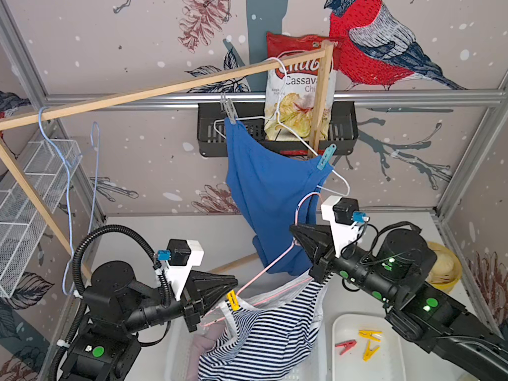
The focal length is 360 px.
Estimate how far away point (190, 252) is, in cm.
52.3
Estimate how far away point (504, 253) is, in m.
0.982
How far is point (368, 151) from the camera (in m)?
1.131
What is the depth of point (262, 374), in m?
0.798
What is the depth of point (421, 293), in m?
0.546
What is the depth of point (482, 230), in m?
1.091
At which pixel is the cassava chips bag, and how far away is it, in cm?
(292, 92), 87.0 cm
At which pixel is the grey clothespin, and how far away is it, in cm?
(228, 104), 79.6 cm
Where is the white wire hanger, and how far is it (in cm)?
(276, 116), 91.4 cm
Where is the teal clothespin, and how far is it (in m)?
(326, 159), 0.717 m
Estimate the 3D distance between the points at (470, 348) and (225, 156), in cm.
65.8
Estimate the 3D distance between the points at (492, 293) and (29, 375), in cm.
127.0
